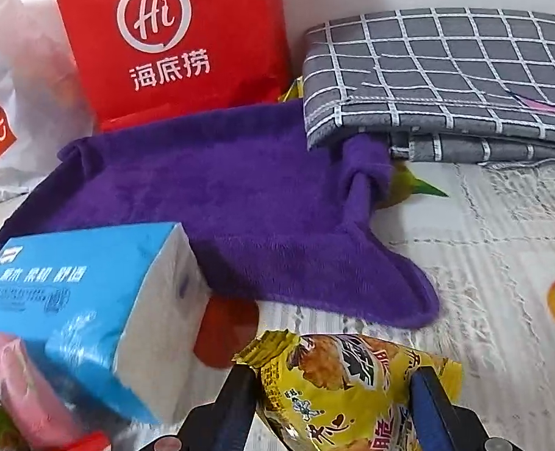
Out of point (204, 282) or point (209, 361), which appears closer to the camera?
point (209, 361)

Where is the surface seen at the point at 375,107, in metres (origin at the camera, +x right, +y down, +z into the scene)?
(0.073, -0.094, 0.278)

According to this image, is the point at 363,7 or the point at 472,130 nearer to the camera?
the point at 472,130

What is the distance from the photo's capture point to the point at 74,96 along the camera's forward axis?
0.412 meters

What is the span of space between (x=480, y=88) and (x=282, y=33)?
22.3 centimetres

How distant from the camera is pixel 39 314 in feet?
0.505

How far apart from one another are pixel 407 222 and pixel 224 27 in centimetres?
25.6

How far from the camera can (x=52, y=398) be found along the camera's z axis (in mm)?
139

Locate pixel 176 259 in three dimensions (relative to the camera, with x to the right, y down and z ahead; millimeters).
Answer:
(-51, 16, 185)

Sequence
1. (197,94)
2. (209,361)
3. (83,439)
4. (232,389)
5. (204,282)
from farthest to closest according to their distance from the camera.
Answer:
1. (197,94)
2. (204,282)
3. (209,361)
4. (83,439)
5. (232,389)

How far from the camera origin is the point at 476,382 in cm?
14.4

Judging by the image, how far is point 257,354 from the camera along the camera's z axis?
108 mm

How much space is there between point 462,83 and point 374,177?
167mm

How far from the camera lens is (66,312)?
15.0cm

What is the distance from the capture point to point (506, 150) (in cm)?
26.8

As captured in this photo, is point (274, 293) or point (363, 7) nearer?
point (274, 293)

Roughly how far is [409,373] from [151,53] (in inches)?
15.03

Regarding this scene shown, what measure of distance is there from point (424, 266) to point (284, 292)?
84 millimetres

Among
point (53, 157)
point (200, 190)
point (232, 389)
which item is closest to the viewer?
point (232, 389)

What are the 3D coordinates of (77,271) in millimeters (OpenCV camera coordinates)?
(-102, 19, 170)

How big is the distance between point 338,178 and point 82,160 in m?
0.303

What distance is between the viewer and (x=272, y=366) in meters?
0.101

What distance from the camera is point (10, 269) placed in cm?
18.9
